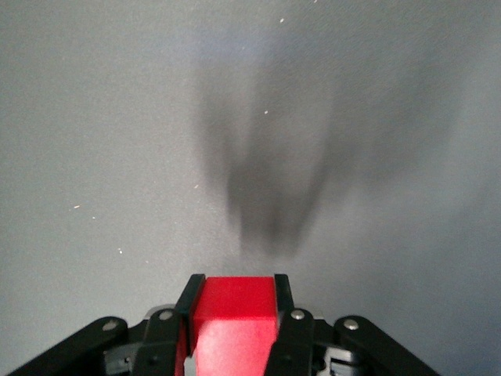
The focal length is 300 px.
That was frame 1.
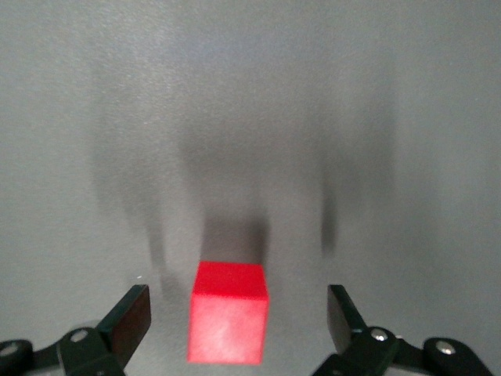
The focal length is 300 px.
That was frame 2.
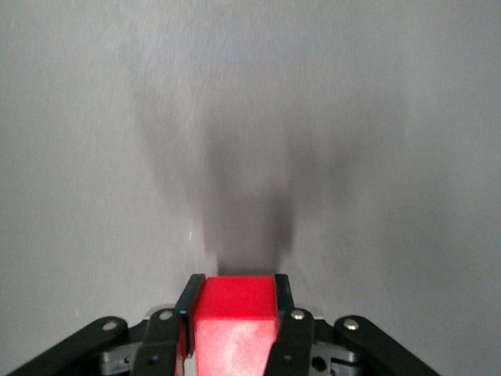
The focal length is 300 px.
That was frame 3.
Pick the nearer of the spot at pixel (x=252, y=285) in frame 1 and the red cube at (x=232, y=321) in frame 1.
the red cube at (x=232, y=321) in frame 1
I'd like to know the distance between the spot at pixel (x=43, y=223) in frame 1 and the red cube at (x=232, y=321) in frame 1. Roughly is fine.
0.15 m
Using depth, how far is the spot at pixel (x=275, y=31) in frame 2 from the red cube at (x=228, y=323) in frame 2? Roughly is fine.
0.14 m
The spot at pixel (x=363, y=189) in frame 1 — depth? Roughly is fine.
0.18 m
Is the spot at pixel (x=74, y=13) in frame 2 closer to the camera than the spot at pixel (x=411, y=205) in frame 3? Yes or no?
yes
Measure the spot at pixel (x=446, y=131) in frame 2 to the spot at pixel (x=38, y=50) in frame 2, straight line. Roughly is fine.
0.21 m
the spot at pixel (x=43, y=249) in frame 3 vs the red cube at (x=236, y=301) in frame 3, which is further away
the spot at pixel (x=43, y=249) in frame 3
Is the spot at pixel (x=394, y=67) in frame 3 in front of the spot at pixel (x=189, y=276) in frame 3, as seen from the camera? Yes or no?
yes
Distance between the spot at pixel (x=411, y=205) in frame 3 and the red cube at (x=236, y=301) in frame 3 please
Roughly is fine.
0.11 m
